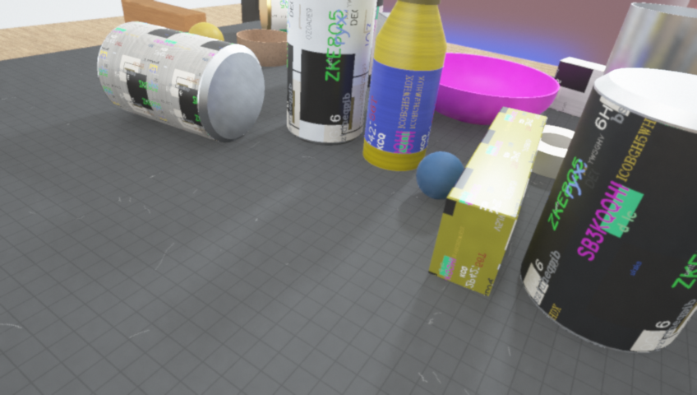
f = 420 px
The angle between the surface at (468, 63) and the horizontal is 79°.
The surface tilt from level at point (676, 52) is 90°.
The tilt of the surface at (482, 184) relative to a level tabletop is 0°.
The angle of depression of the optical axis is 33°.
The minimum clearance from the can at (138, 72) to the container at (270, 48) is 137 mm.
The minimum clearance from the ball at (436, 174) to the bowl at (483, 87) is 98 mm.
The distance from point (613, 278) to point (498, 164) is 83 mm.
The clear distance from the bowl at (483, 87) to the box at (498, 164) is 46 mm.
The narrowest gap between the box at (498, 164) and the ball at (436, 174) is 4 mm.
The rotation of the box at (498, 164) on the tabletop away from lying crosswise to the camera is 63°.
